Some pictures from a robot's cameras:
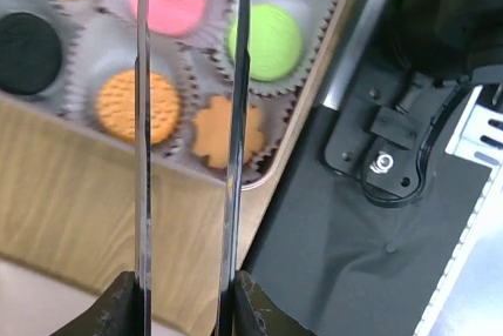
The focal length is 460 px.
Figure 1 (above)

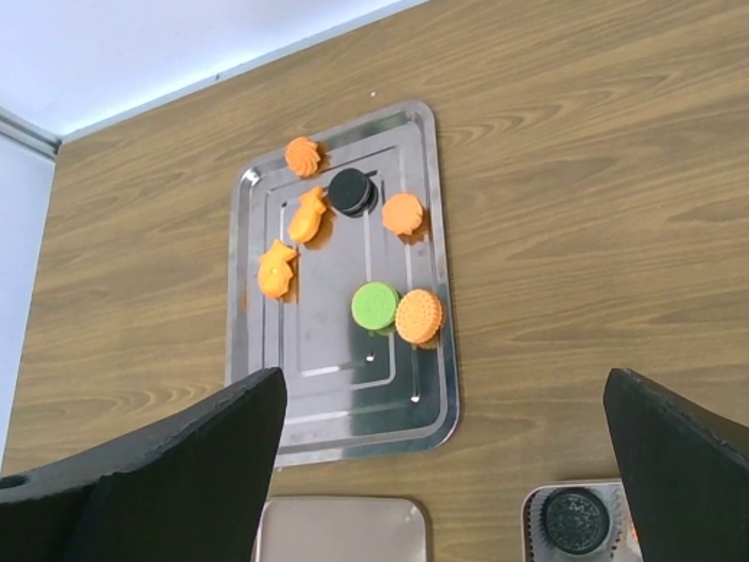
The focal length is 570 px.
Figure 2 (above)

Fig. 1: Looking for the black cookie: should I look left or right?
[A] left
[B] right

[A] left

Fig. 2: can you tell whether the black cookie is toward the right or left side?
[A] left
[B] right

[B] right

